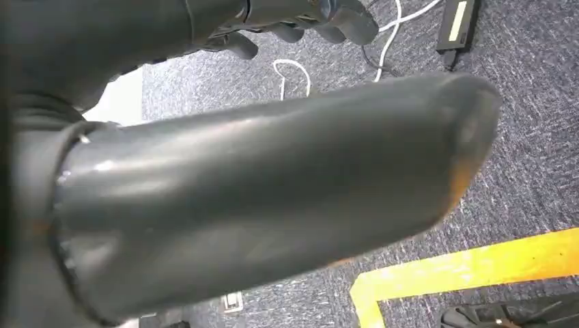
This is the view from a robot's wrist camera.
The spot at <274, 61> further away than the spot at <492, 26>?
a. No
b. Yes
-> b.
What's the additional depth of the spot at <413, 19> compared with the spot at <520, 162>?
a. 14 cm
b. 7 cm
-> a.
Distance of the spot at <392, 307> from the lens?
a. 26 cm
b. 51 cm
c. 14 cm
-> b.
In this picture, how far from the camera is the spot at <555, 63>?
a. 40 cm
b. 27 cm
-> a.
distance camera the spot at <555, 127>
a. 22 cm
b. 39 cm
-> b.
